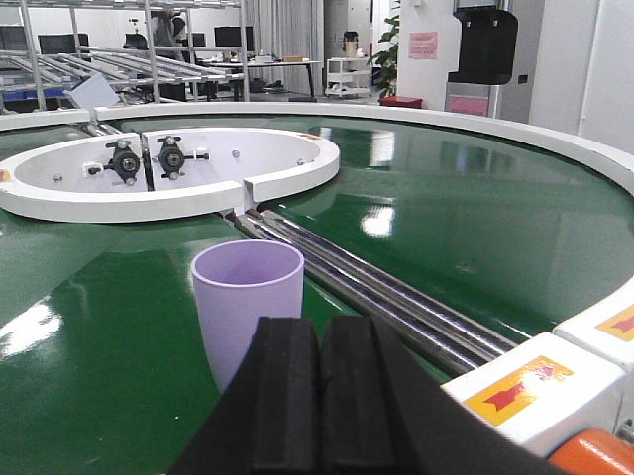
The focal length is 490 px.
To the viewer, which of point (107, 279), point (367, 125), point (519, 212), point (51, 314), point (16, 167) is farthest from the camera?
point (367, 125)

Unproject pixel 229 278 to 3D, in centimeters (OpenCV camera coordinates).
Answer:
(-6.4, 4.3, 36.5)

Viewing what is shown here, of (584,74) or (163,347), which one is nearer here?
(163,347)

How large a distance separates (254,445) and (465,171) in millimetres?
949

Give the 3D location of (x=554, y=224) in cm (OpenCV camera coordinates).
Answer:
(33.2, 0.5, 68.5)

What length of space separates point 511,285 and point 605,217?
288mm

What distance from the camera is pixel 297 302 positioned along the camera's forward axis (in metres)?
0.343

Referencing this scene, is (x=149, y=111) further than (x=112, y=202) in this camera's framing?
Yes

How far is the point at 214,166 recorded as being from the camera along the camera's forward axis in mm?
1237

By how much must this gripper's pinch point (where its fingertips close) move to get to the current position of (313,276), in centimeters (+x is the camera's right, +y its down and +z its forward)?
(-0.2, 3.3, 42.7)

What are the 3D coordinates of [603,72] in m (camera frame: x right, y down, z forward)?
(1.776, -0.912, 3.037)

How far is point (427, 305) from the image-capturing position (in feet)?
1.593

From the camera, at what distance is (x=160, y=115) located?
1633 mm

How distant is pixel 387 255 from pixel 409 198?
0.231 metres

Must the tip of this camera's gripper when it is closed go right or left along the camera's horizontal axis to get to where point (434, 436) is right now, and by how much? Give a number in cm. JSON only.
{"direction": "right", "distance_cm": 1.8}

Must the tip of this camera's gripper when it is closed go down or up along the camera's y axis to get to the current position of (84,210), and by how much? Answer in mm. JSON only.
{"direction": "up", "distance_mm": 44}

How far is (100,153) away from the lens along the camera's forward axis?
1141 millimetres

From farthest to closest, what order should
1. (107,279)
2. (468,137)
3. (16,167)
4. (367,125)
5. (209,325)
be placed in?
(367,125)
(468,137)
(16,167)
(107,279)
(209,325)

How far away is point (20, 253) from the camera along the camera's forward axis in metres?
0.590

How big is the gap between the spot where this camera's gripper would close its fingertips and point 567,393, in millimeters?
250

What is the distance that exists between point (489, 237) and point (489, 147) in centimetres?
57.2

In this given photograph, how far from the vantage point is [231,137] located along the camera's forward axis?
1245 millimetres

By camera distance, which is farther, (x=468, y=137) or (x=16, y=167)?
(x=468, y=137)

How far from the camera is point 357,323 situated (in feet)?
0.292

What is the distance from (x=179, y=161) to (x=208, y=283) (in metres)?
0.940

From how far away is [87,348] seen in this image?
406 millimetres

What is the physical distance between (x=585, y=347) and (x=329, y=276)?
0.262 metres
